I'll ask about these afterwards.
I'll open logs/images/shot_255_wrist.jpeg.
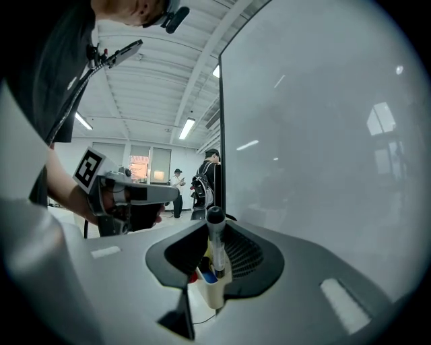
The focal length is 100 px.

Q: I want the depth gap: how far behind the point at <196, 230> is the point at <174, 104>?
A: Just about 2.02 m.
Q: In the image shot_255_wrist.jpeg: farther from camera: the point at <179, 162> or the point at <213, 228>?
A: The point at <179, 162> is further.
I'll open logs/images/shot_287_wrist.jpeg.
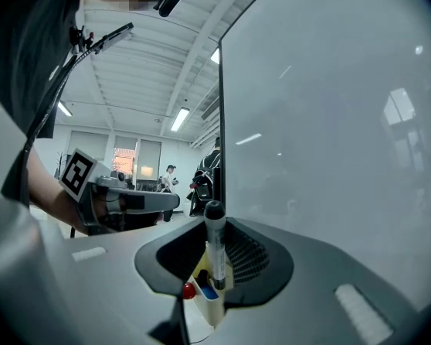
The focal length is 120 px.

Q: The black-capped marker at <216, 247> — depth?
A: Around 0.10 m.
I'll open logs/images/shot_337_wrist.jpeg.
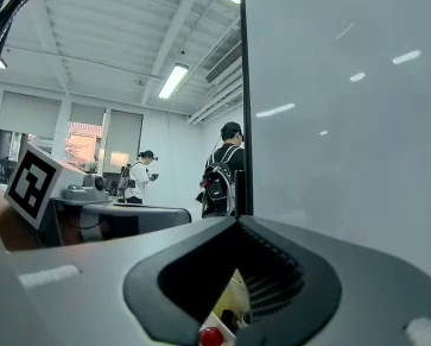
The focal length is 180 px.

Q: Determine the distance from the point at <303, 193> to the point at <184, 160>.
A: The distance is about 3.87 m.
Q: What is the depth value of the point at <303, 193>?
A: Roughly 0.23 m from the viewpoint.
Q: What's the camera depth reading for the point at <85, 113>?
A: It's roughly 3.50 m from the lens.
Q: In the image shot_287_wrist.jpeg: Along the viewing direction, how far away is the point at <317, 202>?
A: Depth: 0.12 m.
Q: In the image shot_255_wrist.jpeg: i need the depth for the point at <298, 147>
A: About 0.12 m from the camera.
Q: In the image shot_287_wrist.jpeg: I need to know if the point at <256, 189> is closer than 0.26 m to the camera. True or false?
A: True.
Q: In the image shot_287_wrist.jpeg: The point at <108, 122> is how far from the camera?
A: Somewhere near 2.64 m.
